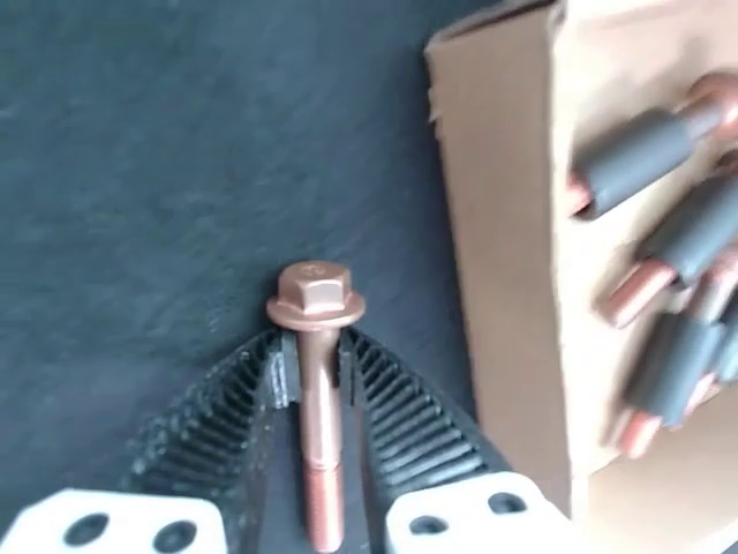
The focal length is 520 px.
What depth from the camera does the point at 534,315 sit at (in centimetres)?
13.2

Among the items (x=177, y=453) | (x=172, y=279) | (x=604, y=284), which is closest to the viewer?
(x=177, y=453)

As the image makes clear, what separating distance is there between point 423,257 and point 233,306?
54 mm

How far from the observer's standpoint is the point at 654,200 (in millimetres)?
185

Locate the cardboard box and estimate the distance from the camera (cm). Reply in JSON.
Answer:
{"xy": [496, 231], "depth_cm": 13.4}

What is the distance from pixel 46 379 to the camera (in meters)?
0.120

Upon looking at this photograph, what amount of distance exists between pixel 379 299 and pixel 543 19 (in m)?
0.080

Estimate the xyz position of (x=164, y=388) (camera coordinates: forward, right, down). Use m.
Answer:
(0.132, -0.049, 0.029)

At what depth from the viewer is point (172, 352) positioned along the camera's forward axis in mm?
130

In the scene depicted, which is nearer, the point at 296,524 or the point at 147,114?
the point at 147,114

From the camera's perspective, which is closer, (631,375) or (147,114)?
(147,114)

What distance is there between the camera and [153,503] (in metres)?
0.074

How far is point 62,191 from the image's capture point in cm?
11.0

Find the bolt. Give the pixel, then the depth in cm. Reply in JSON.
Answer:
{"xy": [318, 392], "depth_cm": 12.8}

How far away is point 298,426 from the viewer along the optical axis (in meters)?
0.152

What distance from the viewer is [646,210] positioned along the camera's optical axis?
0.609 ft

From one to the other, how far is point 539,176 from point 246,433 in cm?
7.8

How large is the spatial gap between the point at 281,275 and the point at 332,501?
71mm

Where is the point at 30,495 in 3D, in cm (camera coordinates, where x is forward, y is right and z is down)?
(12.7, -8.0, 5.4)
